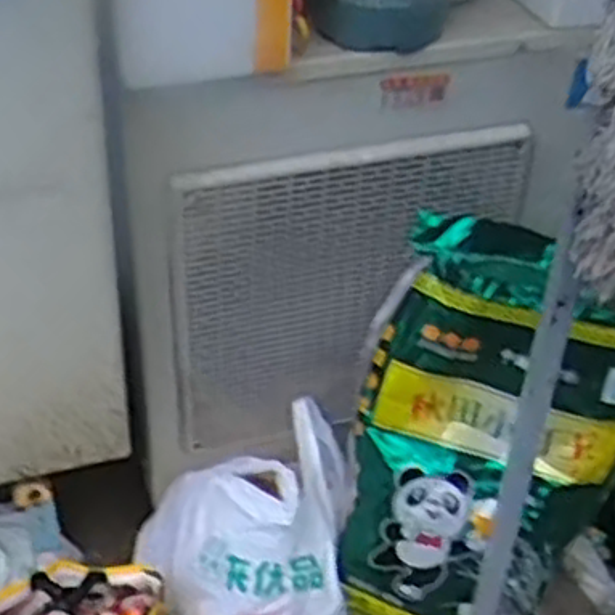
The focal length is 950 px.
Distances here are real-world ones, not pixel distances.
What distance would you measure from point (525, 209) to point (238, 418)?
545 mm

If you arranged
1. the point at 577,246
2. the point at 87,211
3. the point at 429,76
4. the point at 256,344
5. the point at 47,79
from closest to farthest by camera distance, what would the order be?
the point at 577,246, the point at 47,79, the point at 87,211, the point at 429,76, the point at 256,344

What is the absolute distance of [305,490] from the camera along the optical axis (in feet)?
4.555

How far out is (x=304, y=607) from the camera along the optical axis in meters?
1.347

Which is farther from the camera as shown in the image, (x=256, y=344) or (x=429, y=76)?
(x=256, y=344)

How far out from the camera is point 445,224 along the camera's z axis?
4.649 feet

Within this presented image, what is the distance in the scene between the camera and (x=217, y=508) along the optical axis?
1410mm

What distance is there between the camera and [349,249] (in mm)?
1399

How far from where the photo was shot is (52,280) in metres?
1.123

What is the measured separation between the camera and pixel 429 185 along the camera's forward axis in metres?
1.385

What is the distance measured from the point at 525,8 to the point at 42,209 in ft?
2.653

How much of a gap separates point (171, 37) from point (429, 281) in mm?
490

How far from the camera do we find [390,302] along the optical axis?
1.360 m

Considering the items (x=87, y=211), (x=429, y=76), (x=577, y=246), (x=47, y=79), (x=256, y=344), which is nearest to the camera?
(x=577, y=246)

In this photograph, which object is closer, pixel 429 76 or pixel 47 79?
pixel 47 79

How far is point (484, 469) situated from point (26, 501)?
642 millimetres

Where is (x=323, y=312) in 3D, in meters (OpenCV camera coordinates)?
(0.024, 0.007, 1.446)

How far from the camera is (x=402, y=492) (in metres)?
1.370

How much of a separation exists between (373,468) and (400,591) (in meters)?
0.190

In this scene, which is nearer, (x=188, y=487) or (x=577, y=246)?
(x=577, y=246)

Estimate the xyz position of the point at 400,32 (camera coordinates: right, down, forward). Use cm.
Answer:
(12.5, -36.8, 126.5)

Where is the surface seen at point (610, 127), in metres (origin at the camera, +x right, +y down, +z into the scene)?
(0.253, -0.151, 0.804)

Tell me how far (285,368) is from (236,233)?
256 mm
